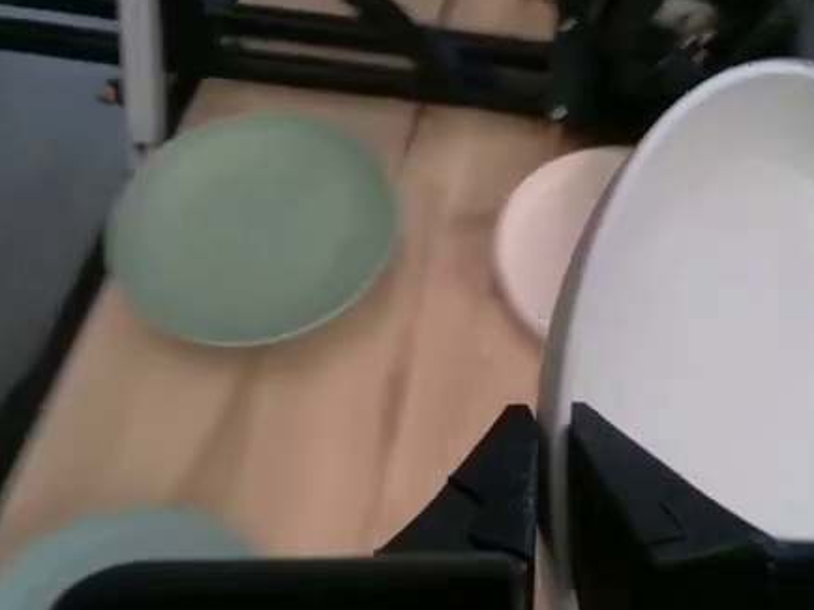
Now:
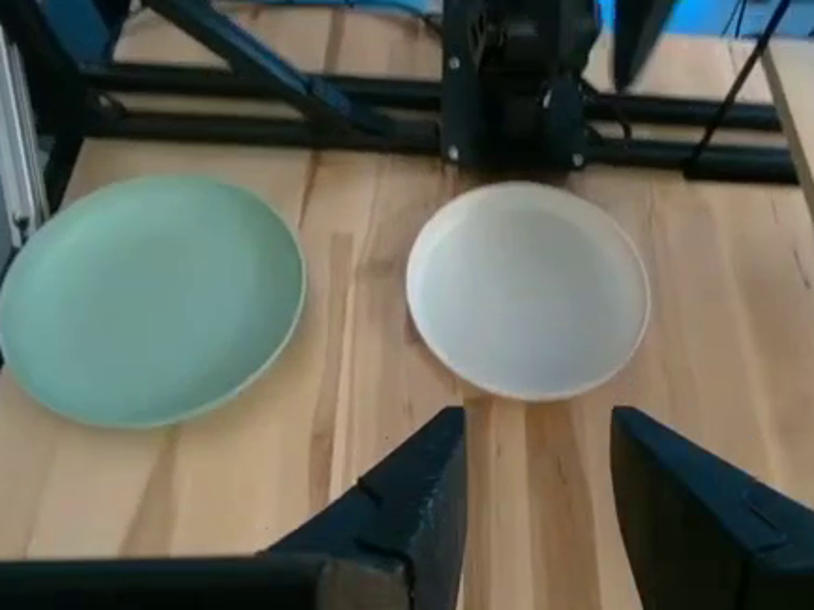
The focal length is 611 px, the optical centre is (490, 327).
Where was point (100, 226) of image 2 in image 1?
[210, 156]
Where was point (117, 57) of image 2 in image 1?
[243, 0]
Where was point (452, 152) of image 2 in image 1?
[558, 112]
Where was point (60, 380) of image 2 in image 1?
[159, 295]
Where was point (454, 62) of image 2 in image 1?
[570, 22]
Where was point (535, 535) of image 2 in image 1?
hidden
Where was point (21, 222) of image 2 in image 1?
[140, 145]
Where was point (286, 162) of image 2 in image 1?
[390, 112]
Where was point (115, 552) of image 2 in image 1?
[189, 464]
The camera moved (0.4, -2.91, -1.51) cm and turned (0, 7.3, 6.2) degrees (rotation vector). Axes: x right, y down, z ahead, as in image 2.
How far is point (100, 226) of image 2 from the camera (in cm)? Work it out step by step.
Match in image 1: (210, 156)
Lens distortion: small
Corrected for the turn = (210, 156) rotated by (0, -7.3, -6.2) degrees = (91, 181)
Shift in y = 181 − 226 = -45 px
Pixels from centre = 181 − 327 = -146 px
Depth = (focal length × move down − pixels from centre × move ahead) / shift = (611 × (-2.91) − (-146) × (-1.51)) / (-45) = (-1778.01 − 220.46) / (-45) = -1998.47 / (-45) = 44.4 cm
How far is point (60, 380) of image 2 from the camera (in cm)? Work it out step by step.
Match in image 1: (159, 295)
Lens distortion: small
Corrected for the turn = (159, 295) rotated by (0, -7.3, -6.2) degrees = (49, 336)
Shift in y = 336 − 380 = -44 px
Pixels from centre = 336 − 327 = 9 px
Depth = (focal length × move down − pixels from centre × move ahead) / shift = (611 × (-2.91) − 9 × (-1.51)) / (-44) = (-1778.01 − (-13.59)) / (-44) = -1764.42 / (-44) = 40.1 cm
